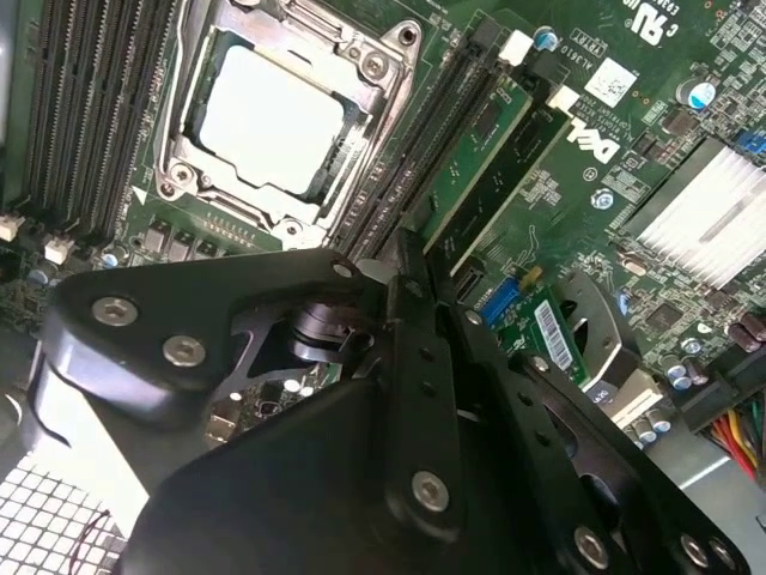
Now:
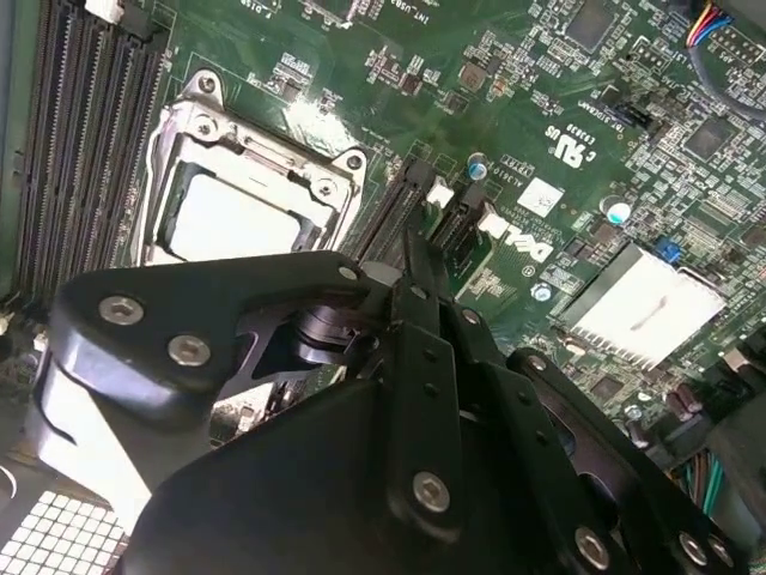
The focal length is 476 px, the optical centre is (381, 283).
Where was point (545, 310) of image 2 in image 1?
[604, 223]
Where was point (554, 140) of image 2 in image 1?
[633, 10]
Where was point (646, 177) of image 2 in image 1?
[733, 57]
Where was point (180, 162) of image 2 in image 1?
[214, 31]
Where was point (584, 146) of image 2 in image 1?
[666, 18]
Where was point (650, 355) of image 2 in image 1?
[718, 273]
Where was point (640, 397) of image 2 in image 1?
[700, 328]
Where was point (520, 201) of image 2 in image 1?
[587, 88]
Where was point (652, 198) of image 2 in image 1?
[737, 83]
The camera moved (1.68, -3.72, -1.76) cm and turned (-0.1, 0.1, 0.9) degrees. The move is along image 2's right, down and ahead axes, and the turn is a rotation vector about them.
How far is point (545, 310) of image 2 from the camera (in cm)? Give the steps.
In image 1: (604, 223)
Lens distortion: small
Corrected for the turn = (604, 223) rotated by (0.1, -0.1, -0.9) degrees = (602, 219)
Disparity in y = 219 - 310 = -91 px
Pixels from centre = 219 - 283 = -64 px
Depth = (focal length * move down - pixels from centre * move ahead) / disparity = (476 * (-3.72) - (-64) * (-1.76)) / (-91) = (-1770.72 - 112.64) / (-91) = -1883.36 / (-91) = 20.7 cm
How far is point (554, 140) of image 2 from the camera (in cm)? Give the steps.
In image 1: (633, 10)
Lens distortion: small
Corrected for the turn = (633, 10) rotated by (0.1, -0.1, -0.9) degrees = (628, 5)
Disparity in y = 5 - 140 = -135 px
Pixels from centre = 5 - 283 = -278 px
Depth = (focal length * move down - pixels from centre * move ahead) / disparity = (476 * (-3.72) - (-278) * (-1.76)) / (-135) = (-1770.72 - 489.28) / (-135) = -2260 / (-135) = 16.7 cm
